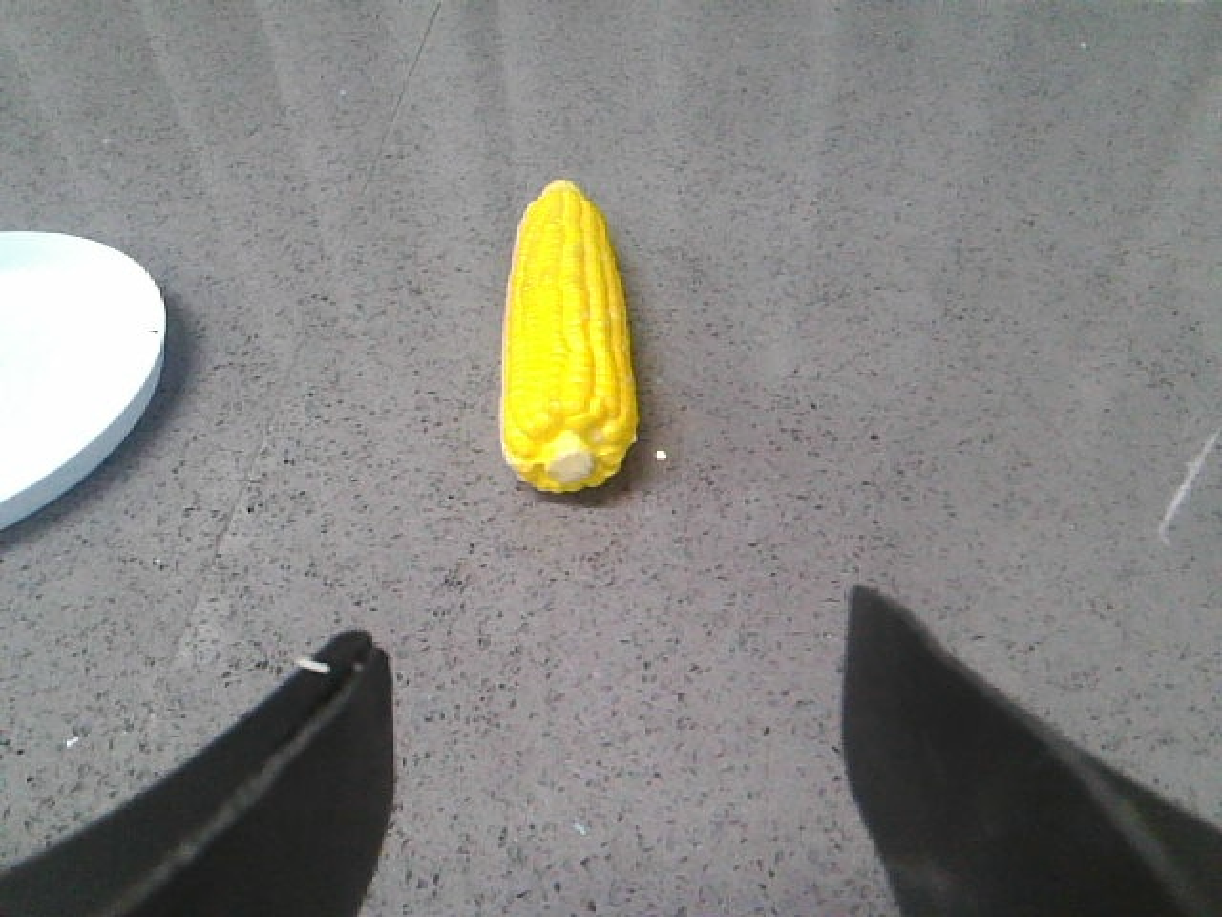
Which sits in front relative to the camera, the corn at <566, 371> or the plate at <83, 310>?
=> corn
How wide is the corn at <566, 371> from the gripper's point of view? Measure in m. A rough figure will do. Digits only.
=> 0.05
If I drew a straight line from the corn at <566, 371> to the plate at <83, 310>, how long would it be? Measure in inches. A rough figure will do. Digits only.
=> 9
